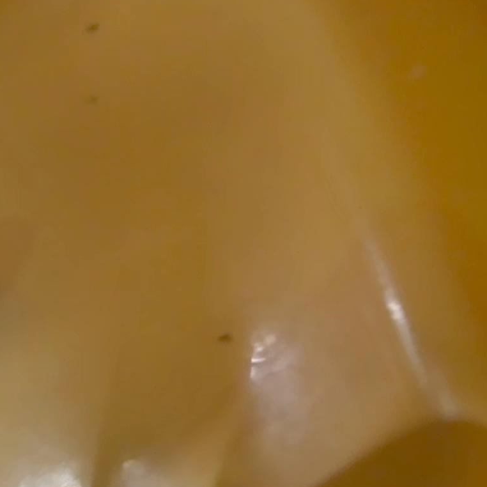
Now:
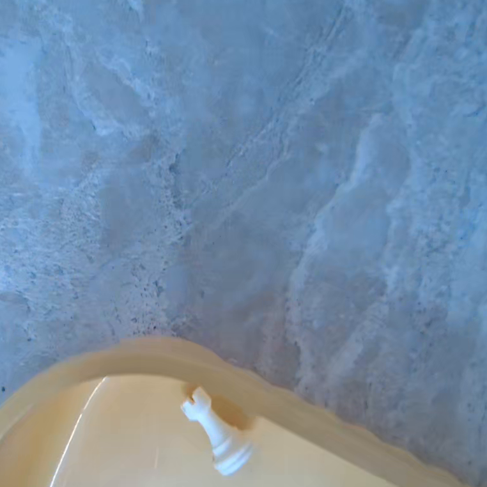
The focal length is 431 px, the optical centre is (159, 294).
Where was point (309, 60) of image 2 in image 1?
out of view
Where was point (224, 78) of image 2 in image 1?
out of view
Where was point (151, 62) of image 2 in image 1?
out of view
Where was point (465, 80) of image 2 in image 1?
out of view
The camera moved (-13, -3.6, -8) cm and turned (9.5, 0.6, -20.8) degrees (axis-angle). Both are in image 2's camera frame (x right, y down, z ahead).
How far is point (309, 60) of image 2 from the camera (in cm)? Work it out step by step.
Same point in image 1: out of view, so can't triangulate
Depth ≈ 15.2 cm
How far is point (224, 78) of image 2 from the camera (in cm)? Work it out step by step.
Same point in image 1: out of view, so can't triangulate
Depth ≈ 15.5 cm
